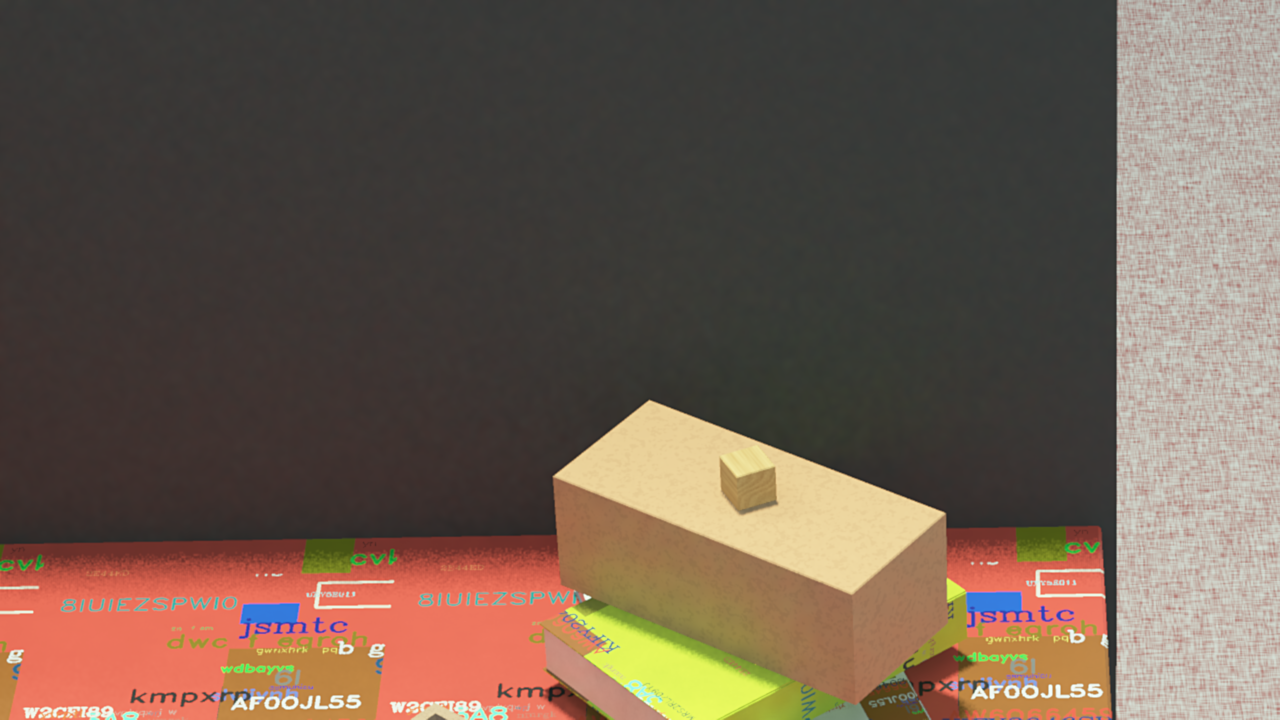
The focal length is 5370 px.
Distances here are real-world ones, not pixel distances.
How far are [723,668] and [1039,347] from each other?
0.299 m

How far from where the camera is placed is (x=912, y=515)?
320.1 cm

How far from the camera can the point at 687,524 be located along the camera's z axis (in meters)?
3.205

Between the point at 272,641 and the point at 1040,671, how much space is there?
1.572 feet

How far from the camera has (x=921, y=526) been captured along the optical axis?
3191mm

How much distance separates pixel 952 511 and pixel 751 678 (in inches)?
9.99

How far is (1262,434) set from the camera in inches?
194.83

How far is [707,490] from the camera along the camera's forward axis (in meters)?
3.233

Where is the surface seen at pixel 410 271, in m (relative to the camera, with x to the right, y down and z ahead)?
(-0.142, -0.055, 3.322)

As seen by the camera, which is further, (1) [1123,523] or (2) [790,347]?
(1) [1123,523]

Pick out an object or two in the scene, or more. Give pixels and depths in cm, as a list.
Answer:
- cube (748,477): 320.3 cm

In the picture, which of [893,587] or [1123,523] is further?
[1123,523]

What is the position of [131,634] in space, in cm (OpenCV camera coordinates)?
(-31.9, 17.2, 336.3)

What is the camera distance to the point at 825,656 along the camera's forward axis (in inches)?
125.20

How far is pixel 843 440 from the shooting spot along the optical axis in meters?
3.380

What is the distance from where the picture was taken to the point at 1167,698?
4625 mm

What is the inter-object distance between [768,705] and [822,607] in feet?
0.264
